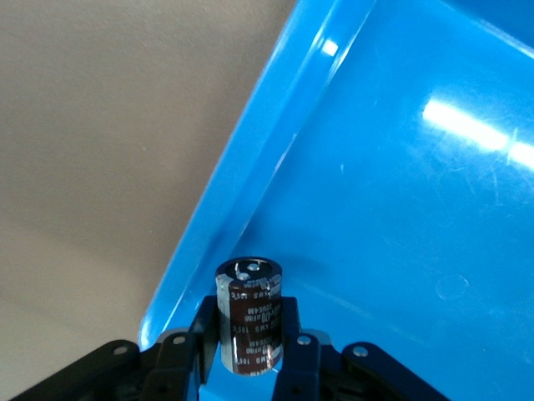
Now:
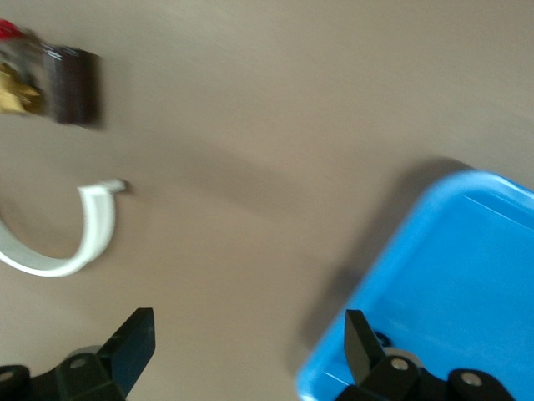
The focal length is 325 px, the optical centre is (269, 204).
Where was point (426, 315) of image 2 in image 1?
[352, 226]
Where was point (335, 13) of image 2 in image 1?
out of view
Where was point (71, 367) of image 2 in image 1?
on the gripper
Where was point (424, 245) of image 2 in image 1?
[344, 89]
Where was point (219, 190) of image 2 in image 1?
out of view
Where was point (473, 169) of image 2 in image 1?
out of view
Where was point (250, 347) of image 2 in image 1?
[89, 291]
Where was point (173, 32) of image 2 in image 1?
out of view
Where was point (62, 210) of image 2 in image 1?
out of view
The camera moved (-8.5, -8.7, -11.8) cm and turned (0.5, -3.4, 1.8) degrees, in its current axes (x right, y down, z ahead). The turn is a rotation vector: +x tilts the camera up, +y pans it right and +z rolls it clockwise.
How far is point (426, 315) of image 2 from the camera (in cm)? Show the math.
Same point in image 1: (352, 226)
Lens distortion: small
Corrected for the turn = (352, 226) rotated by (-0.5, 3.4, -1.8) degrees = (374, 226)
Parallax in y = 226 − 315 = -89 px
Pixels from centre = 226 − 204 = 22 px
Depth = (focal length × move down − pixels from centre × move ahead) ÷ parallax = (325 × (-8.7) − 22 × (-11.8)) ÷ (-89) = (-2827.5 − (-259.6)) ÷ (-89) = -2567.9 ÷ (-89) = 28.9 cm
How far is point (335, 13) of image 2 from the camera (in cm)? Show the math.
Same point in image 1: out of view, so can't triangulate
Depth by eye ≈ 23.0 cm
